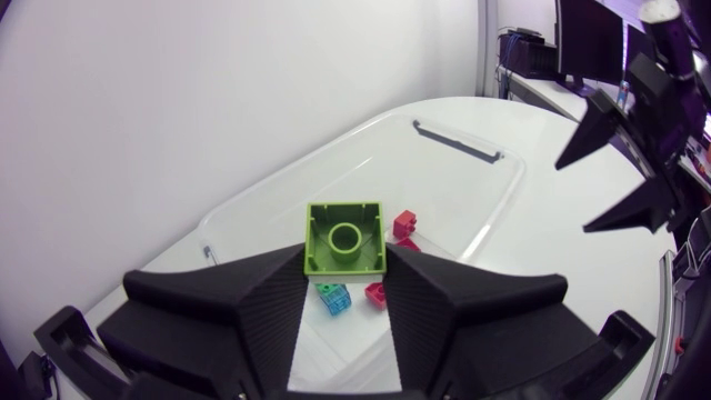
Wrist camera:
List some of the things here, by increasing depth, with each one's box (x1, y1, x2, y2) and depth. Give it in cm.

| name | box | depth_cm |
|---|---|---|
| blue toy block | [317, 283, 351, 316] | 28.1 |
| red toy block | [364, 283, 387, 310] | 29.0 |
| clear plastic tray | [199, 114, 524, 392] | 29.8 |
| red toy block | [393, 210, 417, 239] | 35.2 |

